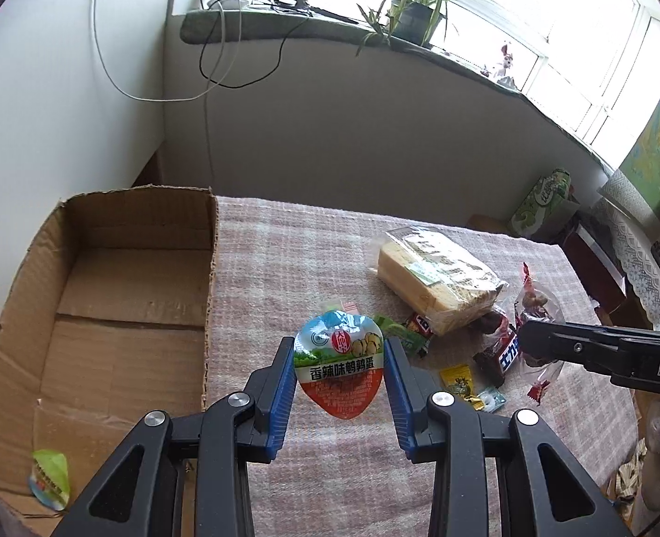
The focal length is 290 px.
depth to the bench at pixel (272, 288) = 242 millimetres.
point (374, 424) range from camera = 187 millimetres.
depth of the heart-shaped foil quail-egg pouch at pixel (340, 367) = 111 millimetres.
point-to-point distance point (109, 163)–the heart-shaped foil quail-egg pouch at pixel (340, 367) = 493 millimetres.
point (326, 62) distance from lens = 484 millimetres.
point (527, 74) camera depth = 1080 millimetres.
